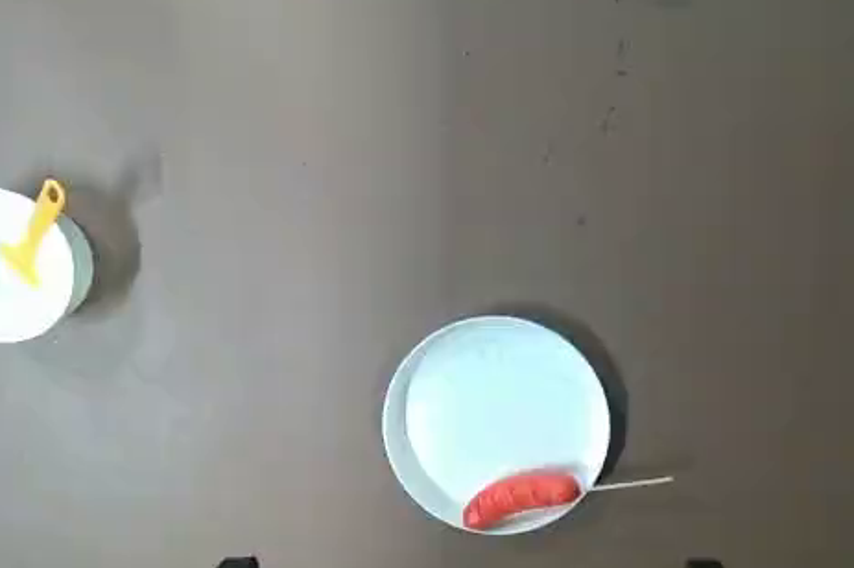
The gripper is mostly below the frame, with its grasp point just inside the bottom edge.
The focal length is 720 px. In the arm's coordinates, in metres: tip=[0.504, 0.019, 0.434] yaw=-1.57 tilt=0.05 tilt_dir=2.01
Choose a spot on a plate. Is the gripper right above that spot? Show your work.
Plate: at (497, 397)
Going straight down, the gripper lands at: (530, 312)
Offset right in the image ≈ -0.027 m
Offset up in the image ≈ -0.070 m
Image right, in the arm's axes = (cos(yaw), sin(yaw)) = (cos(-1.57), sin(-1.57)) = (0.001, -1.000)
Image up, in the arm's axes = (-sin(yaw), cos(yaw)) = (1.000, 0.001)
Move = offset right × image right + offset up × image up = -0.027 × (0.001, -1.000) + (-0.070) × (1.000, 0.001) = (-0.070, 0.027) m
Target = tip + move = (0.504, 0.019) + (-0.070, 0.027) = (0.434, 0.046) m
Length of the move = √((-0.070)² + 0.027²) = 0.075 m
Lined up (within 0.02 m)? 0.075 ≥ 0.02, so no
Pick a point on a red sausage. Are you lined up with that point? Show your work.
Red sausage: at (533, 489)
Going straight down, the gripper lands at: (530, 312)
Offset right in the image ≈ 0.003 m
Offset up in the image ≈ -0.140 m
Image right, in the arm's axes = (cos(yaw), sin(yaw)) = (cos(-1.57), sin(-1.57)) = (0.001, -1.000)
Image up, in the arm's axes = (-sin(yaw), cos(yaw)) = (1.000, 0.001)
Move = offset right × image right + offset up × image up = 0.003 × (0.001, -1.000) + (-0.140) × (1.000, 0.001) = (-0.140, -0.003) m
Target = tip + move = (0.504, 0.019) + (-0.140, -0.003) = (0.364, 0.016) m
Length of the move = √((-0.140)² + (-0.003)²) = 0.140 m
Lined up (within 0.02 m)? 0.140 ≥ 0.02, so no
